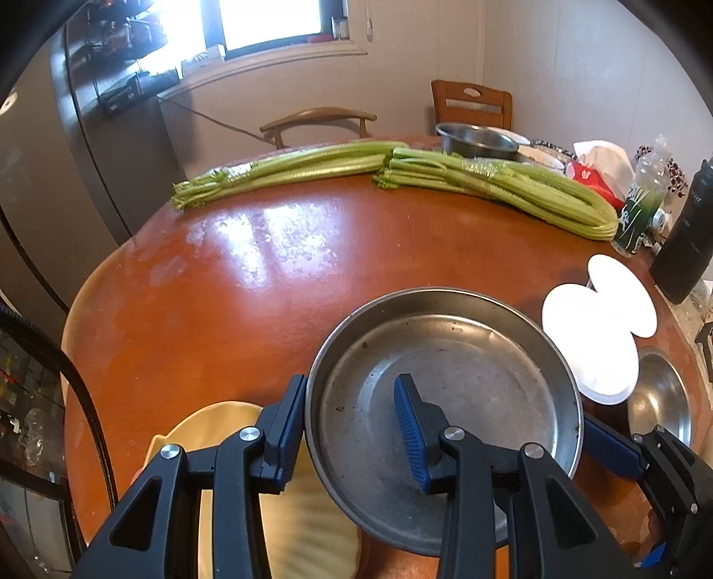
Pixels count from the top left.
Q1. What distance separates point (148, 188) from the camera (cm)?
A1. 70.0 centimetres from the camera.

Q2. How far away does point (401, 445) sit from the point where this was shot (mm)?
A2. Close to 115 millimetres.

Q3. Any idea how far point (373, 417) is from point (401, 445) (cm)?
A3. Roughly 1.9 centimetres in a straight line.

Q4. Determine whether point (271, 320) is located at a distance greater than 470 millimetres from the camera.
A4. No

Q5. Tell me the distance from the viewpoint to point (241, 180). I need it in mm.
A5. I'd say 382 millimetres.

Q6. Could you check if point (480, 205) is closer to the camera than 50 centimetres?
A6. Yes

